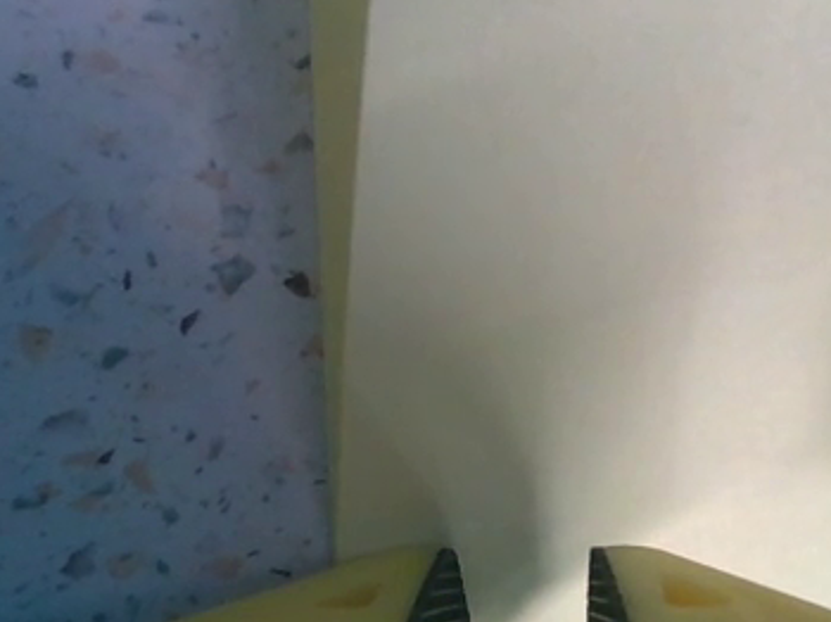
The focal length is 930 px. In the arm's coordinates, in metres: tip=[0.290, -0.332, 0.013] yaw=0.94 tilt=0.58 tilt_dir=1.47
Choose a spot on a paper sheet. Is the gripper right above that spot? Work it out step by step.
Paper sheet: pixel (727, 32)
Spot straight below the gripper: (506, 580)
Error right in the picture ~ 0.023 m
Error up in the picture ~ 0.055 m
Picture right, in the arm's axes = (cos(yaw), sin(yaw)) = (cos(0.94), sin(0.94)) = (0.590, 0.808)
Picture up, in the arm's axes = (-sin(yaw), cos(yaw)) = (-0.808, 0.590)
Move = error right * picture right + error up * picture up = 0.023 * (0.590, 0.808) + 0.055 * (-0.808, 0.590) = (-0.031, 0.051) m
New position = tip + move = (0.290, -0.332) + (-0.031, 0.051) = (0.259, -0.281) m
Distance to move = sqrt((-0.031)**2 + 0.051**2) = 0.060 m
Lined up (within 0.02 m)? 0.060 >= 0.02, so no
